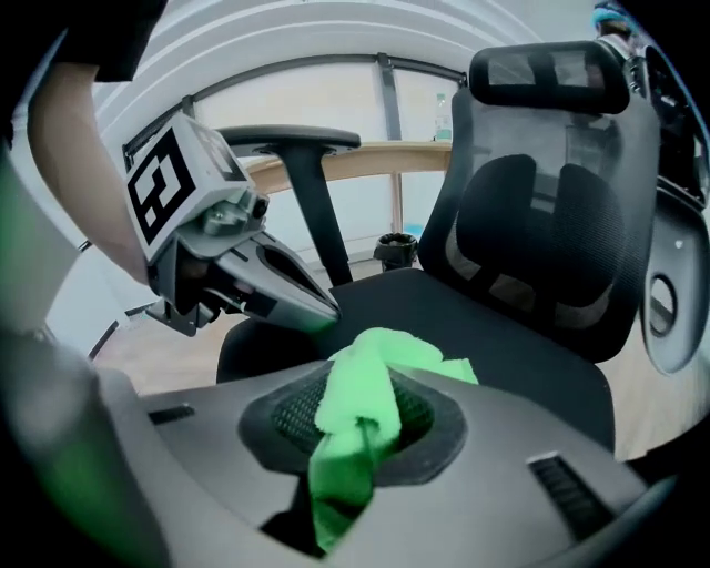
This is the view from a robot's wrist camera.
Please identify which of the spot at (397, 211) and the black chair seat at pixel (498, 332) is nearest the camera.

the black chair seat at pixel (498, 332)

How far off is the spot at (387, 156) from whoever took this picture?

45.7 cm

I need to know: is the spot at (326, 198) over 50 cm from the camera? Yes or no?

no

